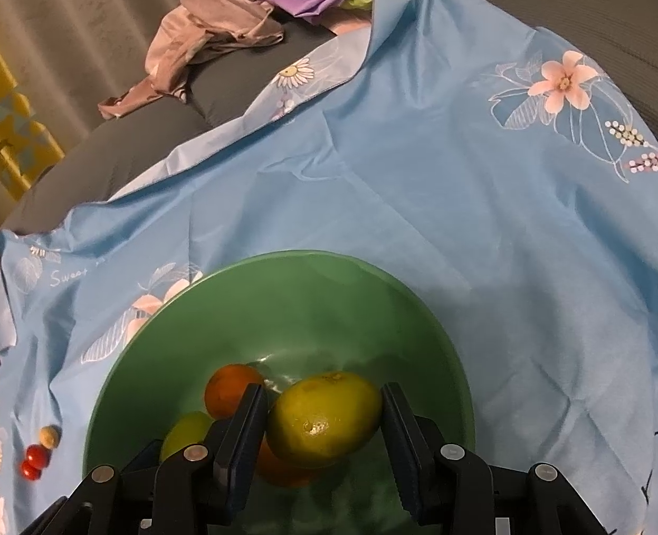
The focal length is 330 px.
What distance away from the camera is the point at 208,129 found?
1.640 ft

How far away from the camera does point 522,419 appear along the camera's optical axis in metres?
0.14

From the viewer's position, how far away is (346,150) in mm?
400

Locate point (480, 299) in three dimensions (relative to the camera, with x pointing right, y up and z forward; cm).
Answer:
(10.3, -1.9, 20.4)

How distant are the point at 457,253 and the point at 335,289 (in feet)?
0.38

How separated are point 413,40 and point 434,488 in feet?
1.84

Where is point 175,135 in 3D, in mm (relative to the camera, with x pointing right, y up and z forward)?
(-256, 232, 480)

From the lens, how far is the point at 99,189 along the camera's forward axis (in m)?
0.46

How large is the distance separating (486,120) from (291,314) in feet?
1.14

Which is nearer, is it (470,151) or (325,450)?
(325,450)

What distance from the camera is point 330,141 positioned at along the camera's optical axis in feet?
1.31

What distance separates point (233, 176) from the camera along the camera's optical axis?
45.9 cm

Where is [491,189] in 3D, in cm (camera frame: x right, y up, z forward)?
(15.4, 7.8, 27.9)

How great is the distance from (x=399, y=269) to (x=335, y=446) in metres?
0.17

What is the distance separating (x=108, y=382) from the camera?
0.16 metres

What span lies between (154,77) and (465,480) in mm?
641

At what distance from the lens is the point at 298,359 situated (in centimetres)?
20.9

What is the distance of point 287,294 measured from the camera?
19.4cm

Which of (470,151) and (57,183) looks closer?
(470,151)

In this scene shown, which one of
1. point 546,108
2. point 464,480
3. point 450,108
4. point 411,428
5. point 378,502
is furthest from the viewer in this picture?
point 450,108

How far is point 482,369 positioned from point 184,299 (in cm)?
18.7

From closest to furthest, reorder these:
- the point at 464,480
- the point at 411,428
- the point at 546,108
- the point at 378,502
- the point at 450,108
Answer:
the point at 464,480 → the point at 411,428 → the point at 378,502 → the point at 546,108 → the point at 450,108

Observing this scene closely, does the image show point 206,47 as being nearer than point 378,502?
No
